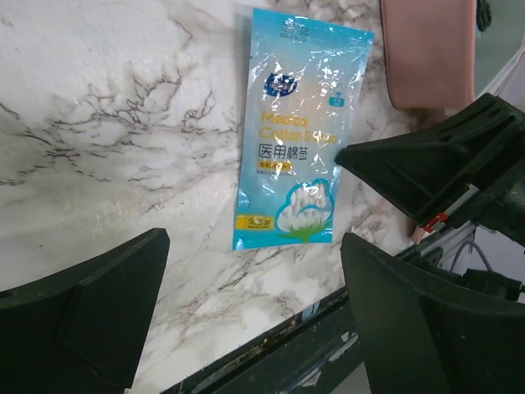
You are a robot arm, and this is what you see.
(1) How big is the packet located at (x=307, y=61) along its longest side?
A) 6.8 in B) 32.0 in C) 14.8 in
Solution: A
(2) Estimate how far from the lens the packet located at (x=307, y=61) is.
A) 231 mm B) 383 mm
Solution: A
